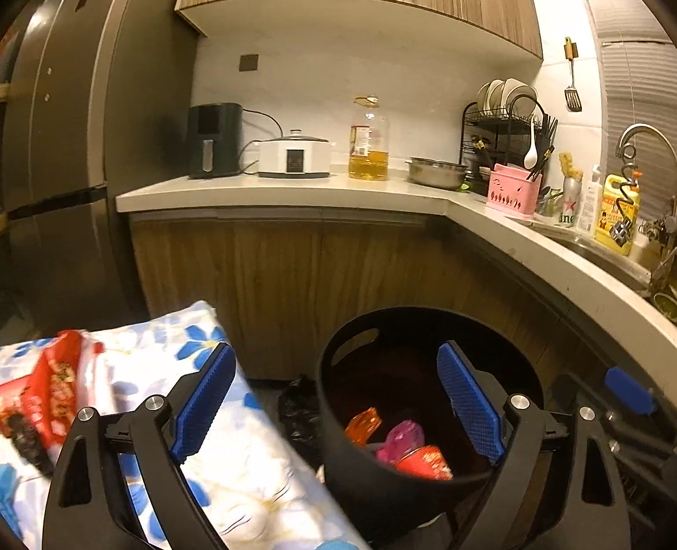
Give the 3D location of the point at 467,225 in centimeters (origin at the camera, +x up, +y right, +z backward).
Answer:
(11.8, 30.4, -58.7)

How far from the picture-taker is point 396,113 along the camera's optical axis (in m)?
1.084

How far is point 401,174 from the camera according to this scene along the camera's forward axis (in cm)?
117.5

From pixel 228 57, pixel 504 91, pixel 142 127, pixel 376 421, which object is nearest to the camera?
pixel 376 421

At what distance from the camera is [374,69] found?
3.228 ft

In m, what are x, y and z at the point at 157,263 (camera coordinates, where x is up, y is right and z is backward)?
(0.035, -0.571, -0.720)

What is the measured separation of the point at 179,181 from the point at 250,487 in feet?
3.269

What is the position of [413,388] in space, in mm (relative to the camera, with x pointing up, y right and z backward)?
(-162, 108, -357)

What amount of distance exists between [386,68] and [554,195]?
917 millimetres

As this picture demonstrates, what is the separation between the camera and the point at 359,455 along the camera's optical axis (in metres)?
0.155

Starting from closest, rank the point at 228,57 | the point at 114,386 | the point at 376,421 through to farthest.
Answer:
the point at 114,386
the point at 376,421
the point at 228,57

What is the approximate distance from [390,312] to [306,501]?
9.02 inches

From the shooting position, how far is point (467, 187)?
3.703ft

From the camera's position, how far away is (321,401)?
194 mm

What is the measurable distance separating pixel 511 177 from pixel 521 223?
13.4 centimetres

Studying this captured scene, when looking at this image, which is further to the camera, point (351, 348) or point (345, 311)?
point (345, 311)

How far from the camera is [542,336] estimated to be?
36.1 centimetres

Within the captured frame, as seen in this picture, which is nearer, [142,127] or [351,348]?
[351,348]

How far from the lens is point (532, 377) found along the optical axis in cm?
21.4

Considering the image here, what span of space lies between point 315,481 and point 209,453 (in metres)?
0.113

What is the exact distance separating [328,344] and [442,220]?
620 millimetres

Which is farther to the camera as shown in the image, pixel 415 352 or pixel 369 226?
pixel 369 226

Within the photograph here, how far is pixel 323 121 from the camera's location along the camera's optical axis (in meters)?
1.074
